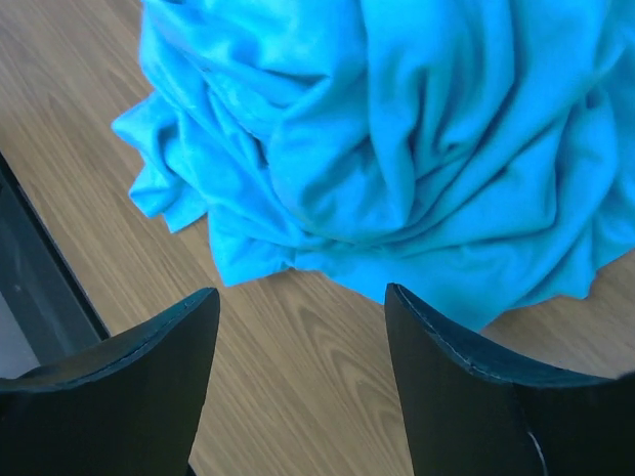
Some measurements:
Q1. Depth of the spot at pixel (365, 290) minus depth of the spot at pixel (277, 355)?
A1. Around -0.044 m

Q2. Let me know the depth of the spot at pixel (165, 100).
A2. Around 0.229 m

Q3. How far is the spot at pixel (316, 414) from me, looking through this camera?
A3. Around 0.238 m

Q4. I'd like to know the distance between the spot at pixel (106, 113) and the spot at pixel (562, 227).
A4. Around 0.307 m

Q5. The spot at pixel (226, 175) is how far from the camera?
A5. Around 0.202 m

